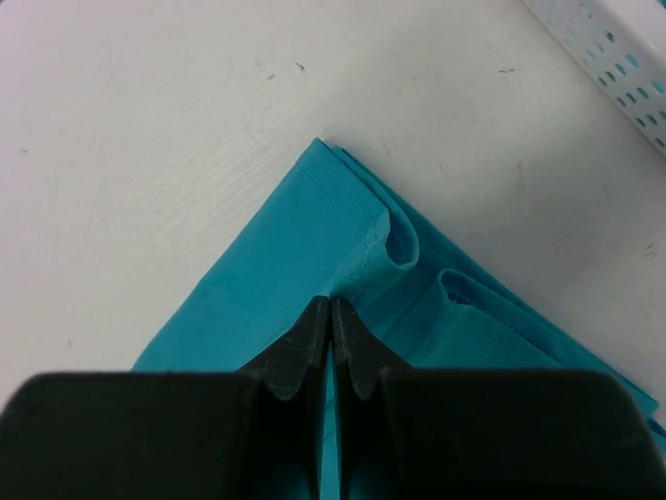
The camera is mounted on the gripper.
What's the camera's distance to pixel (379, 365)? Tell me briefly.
8.3 centimeters, roughly.
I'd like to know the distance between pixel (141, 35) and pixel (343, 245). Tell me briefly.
roughly 17.6 centimeters
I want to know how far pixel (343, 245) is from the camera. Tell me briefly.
20.7 centimeters or so.
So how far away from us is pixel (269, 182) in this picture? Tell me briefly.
22.4 centimeters.
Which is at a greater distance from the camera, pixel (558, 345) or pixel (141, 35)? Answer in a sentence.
Pixel (141, 35) is deeper.
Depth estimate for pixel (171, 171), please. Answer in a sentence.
It's roughly 23.9 centimeters from the lens.
